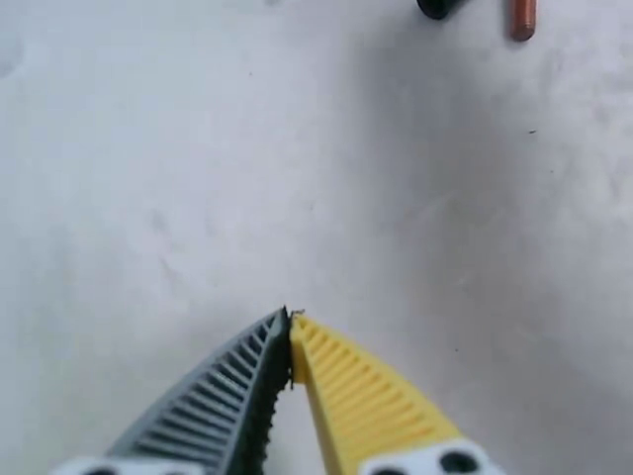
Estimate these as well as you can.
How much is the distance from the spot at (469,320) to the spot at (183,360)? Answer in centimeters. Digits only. 10.1
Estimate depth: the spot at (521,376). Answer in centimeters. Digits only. 14.2
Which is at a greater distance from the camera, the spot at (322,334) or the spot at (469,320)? spot at (469,320)
